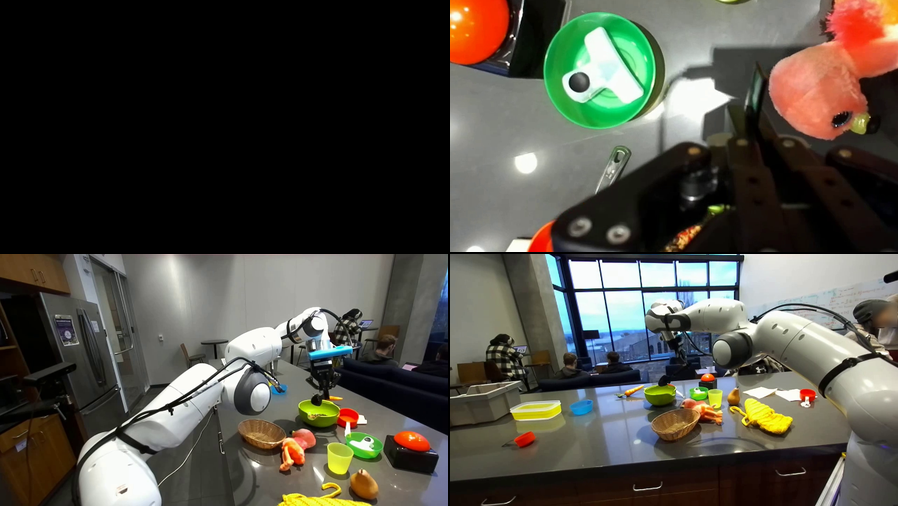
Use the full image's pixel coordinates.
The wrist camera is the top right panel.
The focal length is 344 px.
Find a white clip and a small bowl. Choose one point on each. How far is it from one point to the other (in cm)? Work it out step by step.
White clip: at (612, 68), depth ≈ 37.3 cm
Small bowl: at (596, 116), depth ≈ 38.7 cm
Gap across the image ≈ 5.7 cm
Depth gap = 38.7 - 37.3 = 1.4 cm
Straight-line distance = sqrt(gap across the image^2 + depth gap^2) = sqrt(5.7^2 + 1.4^2) = 5.9 cm
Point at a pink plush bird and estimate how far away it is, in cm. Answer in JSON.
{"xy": [814, 88], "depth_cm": 30.3}
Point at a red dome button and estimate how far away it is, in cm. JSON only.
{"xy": [461, 17], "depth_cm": 30.1}
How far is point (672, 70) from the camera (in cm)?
39.3
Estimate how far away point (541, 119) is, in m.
0.42
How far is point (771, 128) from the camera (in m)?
0.14
